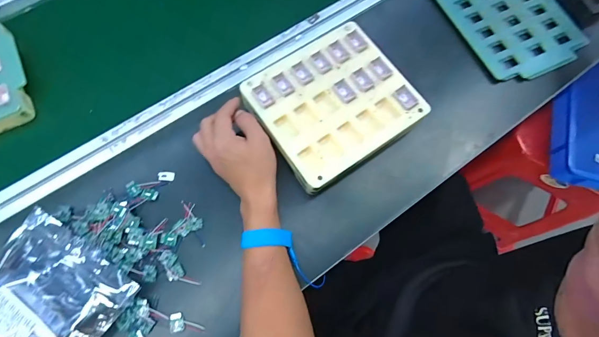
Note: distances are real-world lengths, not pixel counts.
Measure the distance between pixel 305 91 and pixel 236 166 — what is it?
14.2 centimetres

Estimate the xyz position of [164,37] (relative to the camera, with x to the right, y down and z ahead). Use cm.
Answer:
(-34.2, -33.3, 81.4)

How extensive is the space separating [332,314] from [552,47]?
1.832 feet

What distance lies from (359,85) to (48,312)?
0.466 metres

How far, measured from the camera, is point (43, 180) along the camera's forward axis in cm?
43.5

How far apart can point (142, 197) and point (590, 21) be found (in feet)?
2.579

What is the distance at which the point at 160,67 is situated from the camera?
2.866 feet

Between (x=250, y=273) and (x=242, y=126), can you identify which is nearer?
(x=250, y=273)

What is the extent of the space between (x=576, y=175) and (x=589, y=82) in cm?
20.5

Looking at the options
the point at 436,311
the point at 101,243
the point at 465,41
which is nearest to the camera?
the point at 436,311

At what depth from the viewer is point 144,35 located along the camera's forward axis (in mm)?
799

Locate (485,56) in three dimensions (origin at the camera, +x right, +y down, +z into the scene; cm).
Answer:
(30.5, -18.3, 52.7)

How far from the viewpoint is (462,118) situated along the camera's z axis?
49.8cm

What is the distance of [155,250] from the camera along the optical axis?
408mm

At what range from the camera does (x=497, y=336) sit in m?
0.235

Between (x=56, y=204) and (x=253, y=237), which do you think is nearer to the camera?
(x=253, y=237)

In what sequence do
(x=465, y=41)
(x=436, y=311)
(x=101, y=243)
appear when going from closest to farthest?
(x=436, y=311)
(x=101, y=243)
(x=465, y=41)

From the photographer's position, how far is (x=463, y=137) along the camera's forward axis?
1.606 ft

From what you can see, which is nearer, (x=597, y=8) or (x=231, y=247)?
(x=231, y=247)

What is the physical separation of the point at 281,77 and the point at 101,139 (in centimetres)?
27.0

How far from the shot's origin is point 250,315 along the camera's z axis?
34.2 cm

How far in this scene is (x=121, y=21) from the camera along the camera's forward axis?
2.496ft

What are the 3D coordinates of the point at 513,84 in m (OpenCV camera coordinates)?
(0.341, -0.133, 0.513)
